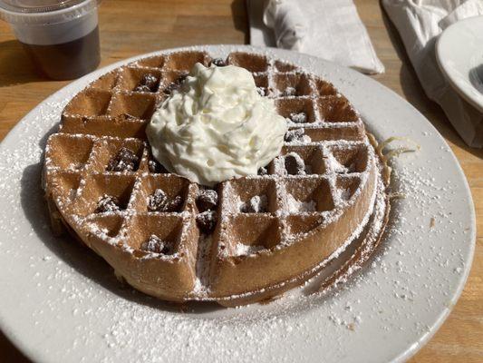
<question>What's the straight distance from the waffle at pixel (245, 211) over to the whipped cream dollop at pixel (217, 127)? Round it. Reply in plain English.</question>
<answer>Around 5 cm.</answer>
<question>What's the minimum gripper opening that fits around the whipped cream dollop? Round it. Reply in plain English.</question>
<answer>Close to 7 cm.</answer>
<question>What would the waffle at pixel (245, 211) measure tip to tip? Round it. Reply in plain English.</question>
<answer>It's about 18 cm long.</answer>
